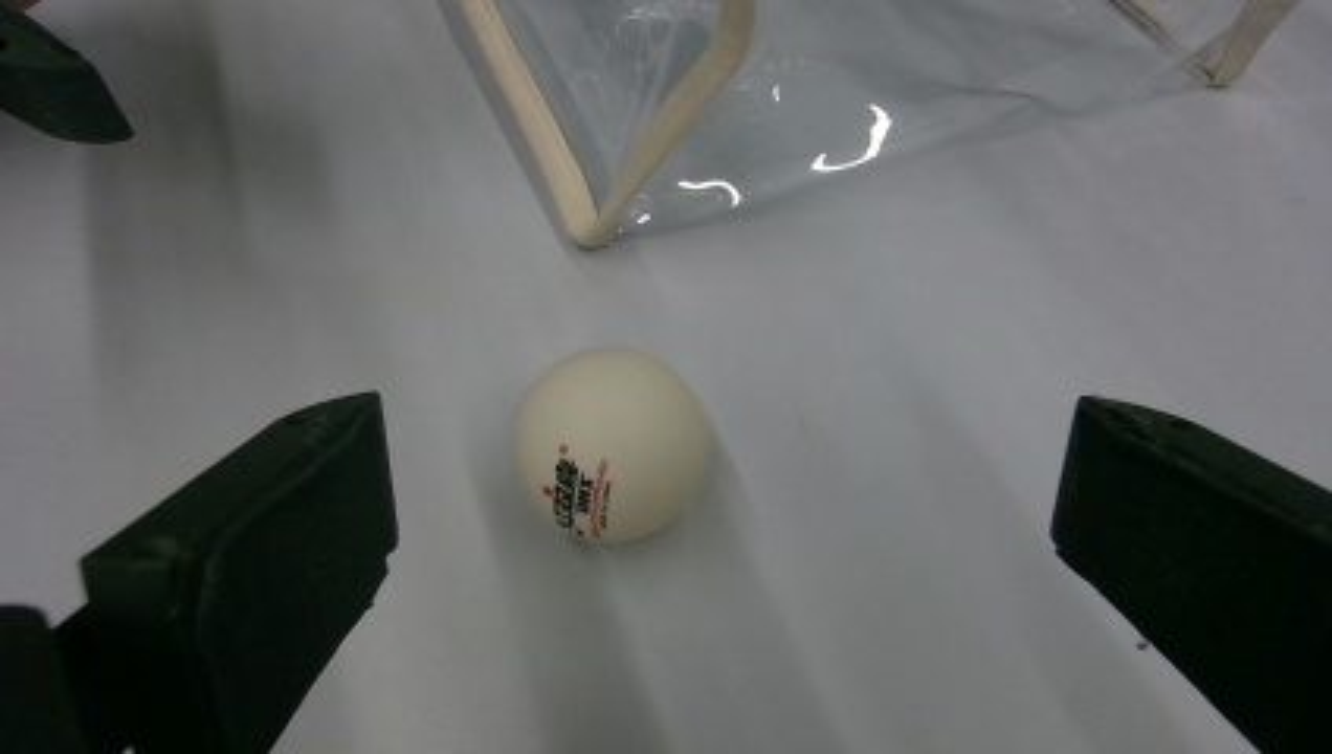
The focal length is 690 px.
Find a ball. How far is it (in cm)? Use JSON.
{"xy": [614, 444], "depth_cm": 12.3}
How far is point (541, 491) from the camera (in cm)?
12.8
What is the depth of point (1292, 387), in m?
0.18
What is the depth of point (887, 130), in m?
0.22
